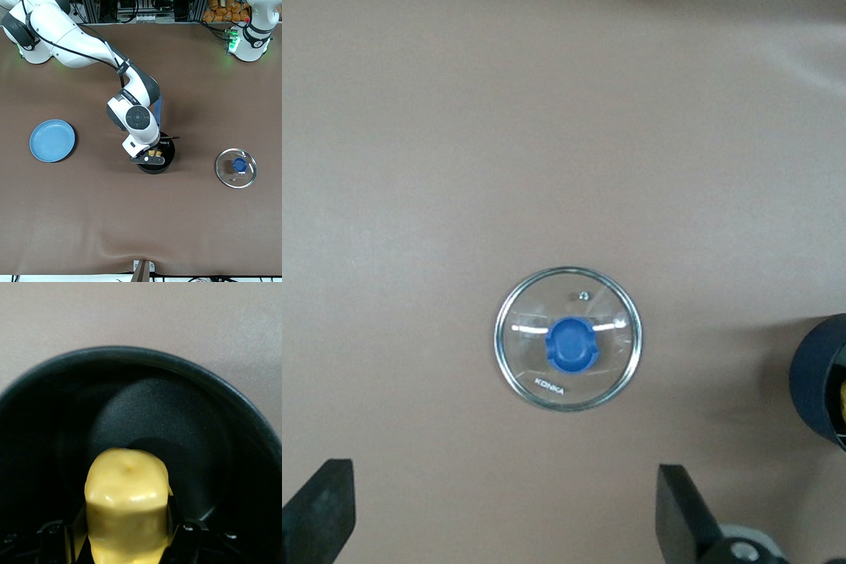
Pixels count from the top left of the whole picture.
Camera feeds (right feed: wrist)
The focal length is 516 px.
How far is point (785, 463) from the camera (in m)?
0.63
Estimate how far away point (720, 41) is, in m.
0.61
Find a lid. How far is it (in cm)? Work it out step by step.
Location: (568, 337)
Edge pixels: (496, 339), (640, 339)
Apparent size = 640 - 496 = 144 px
Actual size ≈ 17.2 cm
Depth = focal length × actual size / apparent size = 516 × 17.2 / 144 = 61.6 cm
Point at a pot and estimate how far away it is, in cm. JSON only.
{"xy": [815, 377], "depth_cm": 55.6}
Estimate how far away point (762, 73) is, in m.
0.61
